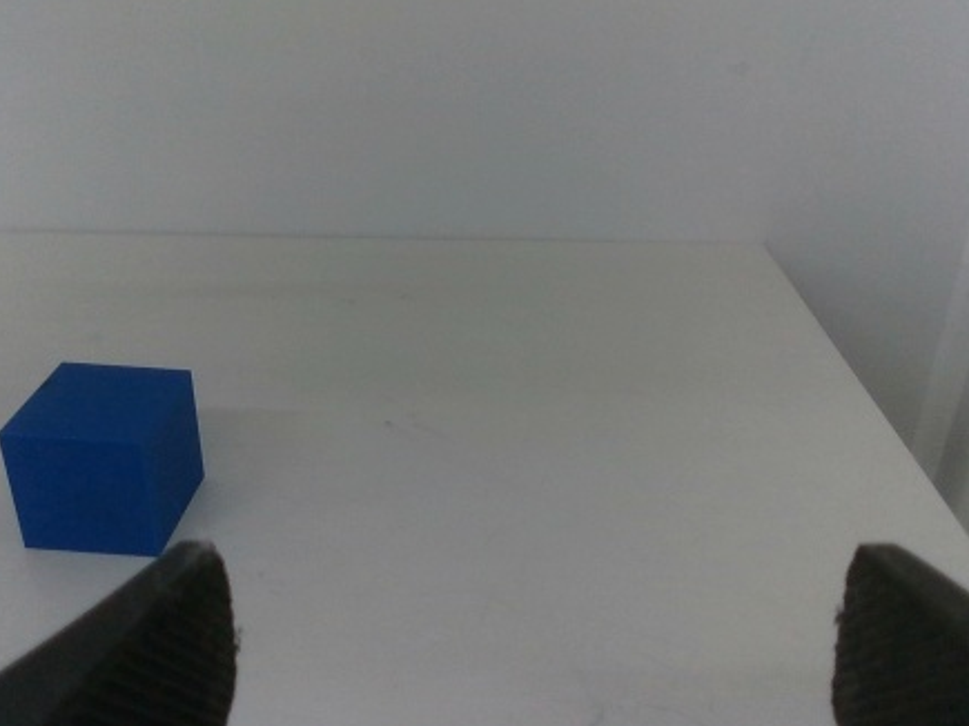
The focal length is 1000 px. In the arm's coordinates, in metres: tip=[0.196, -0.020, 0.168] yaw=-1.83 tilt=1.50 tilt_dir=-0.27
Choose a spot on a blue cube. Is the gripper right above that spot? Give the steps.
Blue cube: at (103, 457)
Where the gripper would land: below the picture
Offset right in the picture ≈ -0.137 m
Offset up in the picture ≈ 0.208 m
Picture right, in the arm's axes = (cos(yaw), sin(yaw)) = (cos(-1.83), sin(-1.83)) = (-0.256, -0.967)
Picture up, in the arm's axes = (-sin(yaw), cos(yaw)) = (0.967, -0.256)
Move = offset right × picture right + offset up × picture up = -0.137 × (-0.256, -0.967) + 0.208 × (0.967, -0.256) = (0.236, 0.079) m
Target = tip + move = (0.196, -0.020) + (0.236, 0.079) = (0.432, 0.059) m
Distance to move = √(0.236² + 0.079²) = 0.249 m
Lined up (within 0.02 m)? 0.249 ≥ 0.02, so no
